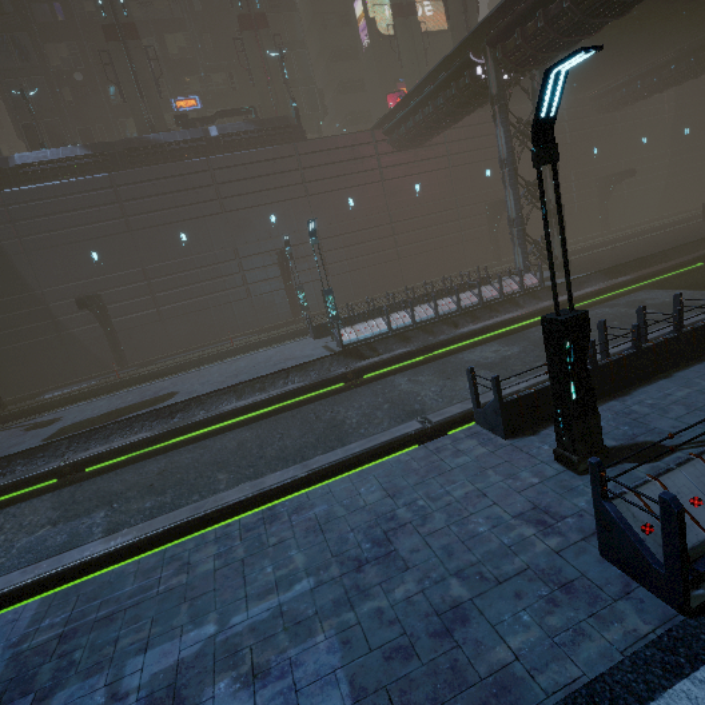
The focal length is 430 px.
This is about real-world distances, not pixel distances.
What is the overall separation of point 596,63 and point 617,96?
28.2ft

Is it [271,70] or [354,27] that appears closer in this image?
[271,70]

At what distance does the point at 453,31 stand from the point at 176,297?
26614 mm

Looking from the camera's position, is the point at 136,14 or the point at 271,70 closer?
the point at 271,70

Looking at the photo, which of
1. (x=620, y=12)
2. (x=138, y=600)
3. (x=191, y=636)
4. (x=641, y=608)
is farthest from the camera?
(x=620, y=12)

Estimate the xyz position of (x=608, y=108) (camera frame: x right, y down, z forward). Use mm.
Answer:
(22254, -21165, 35851)

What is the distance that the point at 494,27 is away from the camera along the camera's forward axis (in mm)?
18533

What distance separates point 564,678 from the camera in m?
3.85

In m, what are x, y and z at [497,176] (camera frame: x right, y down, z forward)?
(12.32, -14.86, 35.40)

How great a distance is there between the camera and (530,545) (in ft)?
17.8

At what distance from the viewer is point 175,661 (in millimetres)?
5191

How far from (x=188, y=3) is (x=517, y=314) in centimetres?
3938

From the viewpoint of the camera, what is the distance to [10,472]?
15.3 meters

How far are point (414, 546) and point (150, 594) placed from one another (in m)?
3.95

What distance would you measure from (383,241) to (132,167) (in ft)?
58.3

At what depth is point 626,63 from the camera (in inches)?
1164

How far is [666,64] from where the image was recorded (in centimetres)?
3001

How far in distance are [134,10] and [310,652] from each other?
1862 inches

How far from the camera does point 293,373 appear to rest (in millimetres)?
17806

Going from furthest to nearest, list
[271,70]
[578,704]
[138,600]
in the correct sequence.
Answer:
[271,70] → [138,600] → [578,704]

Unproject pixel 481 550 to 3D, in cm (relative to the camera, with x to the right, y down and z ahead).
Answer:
(170, 260, 557)

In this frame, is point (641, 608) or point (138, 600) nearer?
point (641, 608)

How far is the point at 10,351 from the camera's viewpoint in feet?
90.1
